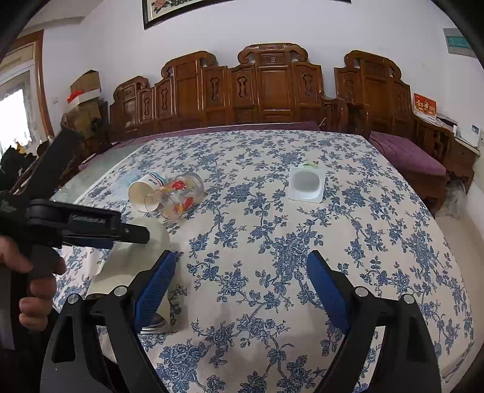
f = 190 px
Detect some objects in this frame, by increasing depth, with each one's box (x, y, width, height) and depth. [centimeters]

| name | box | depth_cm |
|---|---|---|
| clear floral glass | [145, 172, 59, 49] | 29.3 |
| white square plastic container | [288, 166, 38, 37] | 30.9 |
| white paper cup | [128, 172, 38, 40] | 32.6 |
| carved wooden sofa | [110, 43, 258, 98] | 112.4 |
| carved wooden chair | [229, 43, 119, 89] | 112.6 |

